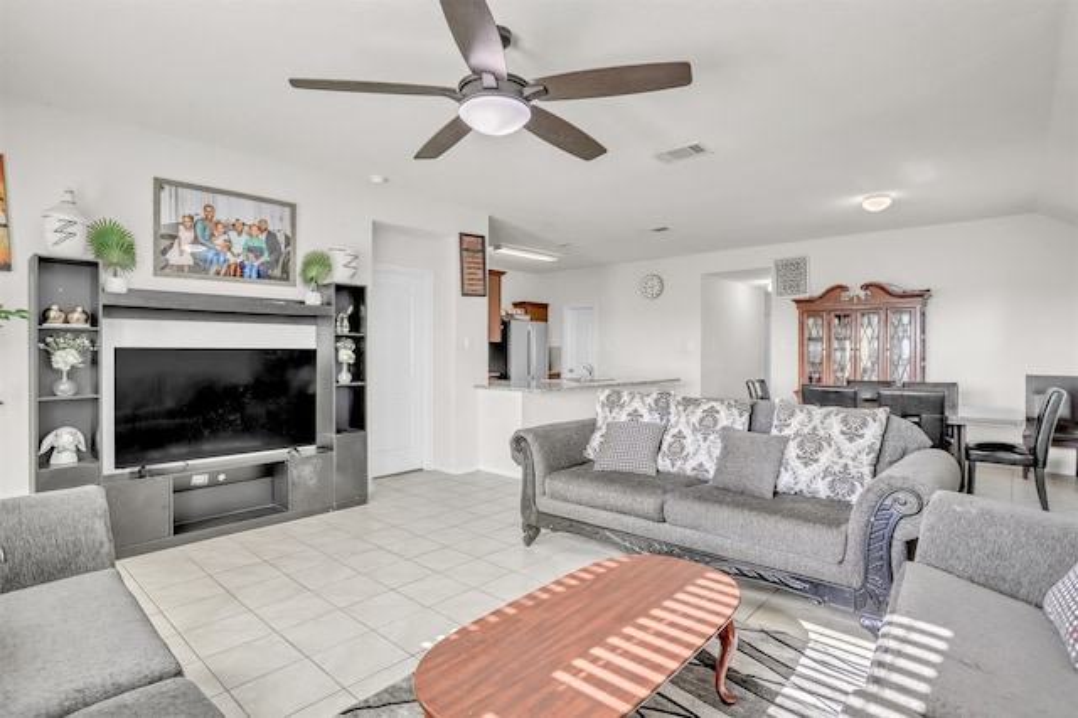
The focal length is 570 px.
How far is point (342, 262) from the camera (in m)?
4.449
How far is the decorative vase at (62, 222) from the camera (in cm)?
321.3
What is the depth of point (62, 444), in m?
3.244
